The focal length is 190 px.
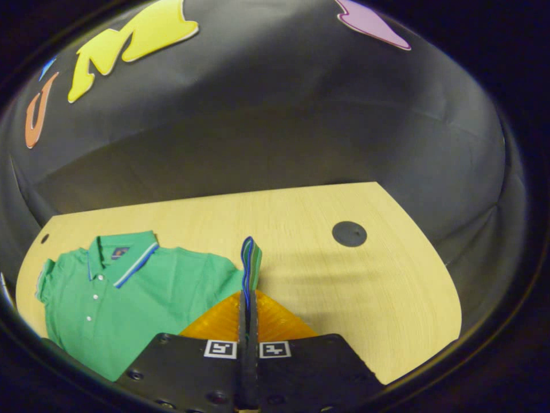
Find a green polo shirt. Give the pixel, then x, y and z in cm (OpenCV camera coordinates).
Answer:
(134, 298), at (-18.2, 14.0, 16.0)

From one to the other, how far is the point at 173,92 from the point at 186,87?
0.021m

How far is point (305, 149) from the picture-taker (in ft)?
0.957

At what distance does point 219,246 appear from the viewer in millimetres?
232

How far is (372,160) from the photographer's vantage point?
1.039 feet

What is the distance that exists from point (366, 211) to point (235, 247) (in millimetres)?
217

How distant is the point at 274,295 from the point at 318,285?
0.160 feet

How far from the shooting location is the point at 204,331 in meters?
0.070

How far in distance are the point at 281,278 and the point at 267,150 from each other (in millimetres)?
217

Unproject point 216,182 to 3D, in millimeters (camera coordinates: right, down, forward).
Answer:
(-108, -51, 328)

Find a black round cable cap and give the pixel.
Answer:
[349, 234]

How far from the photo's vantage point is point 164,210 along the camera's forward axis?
31.2 centimetres

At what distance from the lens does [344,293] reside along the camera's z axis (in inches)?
6.53

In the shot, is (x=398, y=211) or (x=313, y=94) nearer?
(x=313, y=94)

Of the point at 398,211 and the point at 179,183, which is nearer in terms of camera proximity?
the point at 398,211

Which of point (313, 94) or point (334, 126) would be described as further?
point (334, 126)

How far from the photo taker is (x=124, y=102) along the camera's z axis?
0.563 ft

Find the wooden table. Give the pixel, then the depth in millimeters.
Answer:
(341, 286), 174 millimeters

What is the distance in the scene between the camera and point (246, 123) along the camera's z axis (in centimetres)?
24.5

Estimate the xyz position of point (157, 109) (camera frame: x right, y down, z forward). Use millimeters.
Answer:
(-169, -169, 197)
